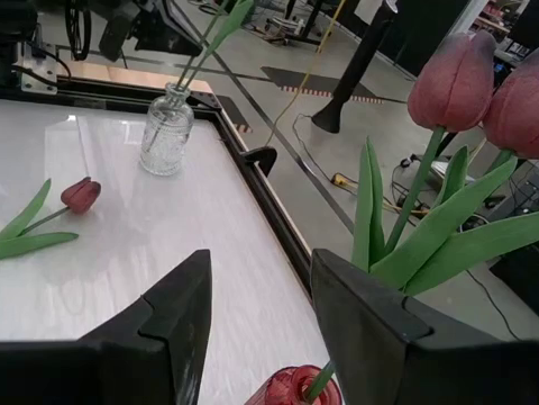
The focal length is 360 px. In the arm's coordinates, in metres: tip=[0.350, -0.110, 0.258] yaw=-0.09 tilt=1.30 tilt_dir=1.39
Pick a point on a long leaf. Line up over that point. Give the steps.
Long leaf: at (490, 241)
Spot straight below the gripper: below the image
Offset right in the image ≈ 0.117 m
Offset up in the image ≈ 0.049 m
Image right, in the arm's axes = (cos(yaw), sin(yaw)) = (cos(-0.09), sin(-0.09)) = (0.996, -0.090)
Image up, in the arm's axes = (-sin(yaw), cos(yaw)) = (0.090, 0.996)
Move = offset right * image right + offset up * image up = 0.117 * (0.996, -0.090) + 0.049 * (0.090, 0.996) = (0.121, 0.038) m
New position = tip + move = (0.350, -0.110) + (0.121, 0.038) = (0.471, -0.072) m
Length of the move = sqrt(0.121^2 + 0.038^2) = 0.127 m
Lined up already (within 0.02 m)? 0.127 >= 0.02, so no
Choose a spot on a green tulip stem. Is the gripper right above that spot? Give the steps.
Green tulip stem: at (61, 212)
Spot straight below the gripper: below the image
Offset right in the image ≈ -0.143 m
Offset up in the image ≈ 0.262 m
Image right, in the arm's axes = (cos(yaw), sin(yaw)) = (cos(-0.09), sin(-0.09)) = (0.996, -0.090)
Image up, in the arm's axes = (-sin(yaw), cos(yaw)) = (0.090, 0.996)
Move = offset right * image right + offset up * image up = -0.143 * (0.996, -0.090) + 0.262 * (0.090, 0.996) = (-0.119, 0.274) m
New position = tip + move = (0.350, -0.110) + (-0.119, 0.274) = (0.231, 0.164) m
Length of the move = sqrt((-0.119)^2 + 0.274^2) = 0.299 m
Lined up (within 0.02 m)? 0.299 >= 0.02, so no
